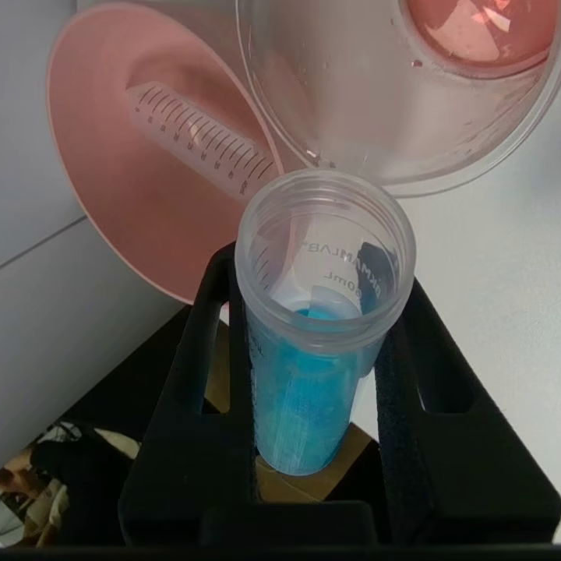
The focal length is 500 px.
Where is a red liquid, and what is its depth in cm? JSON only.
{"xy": [489, 36], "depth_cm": 19.2}
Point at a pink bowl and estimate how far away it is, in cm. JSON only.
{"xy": [164, 216], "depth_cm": 30.2}
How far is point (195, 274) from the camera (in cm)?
28.7
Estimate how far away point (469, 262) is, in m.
0.258
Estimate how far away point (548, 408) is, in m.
0.278
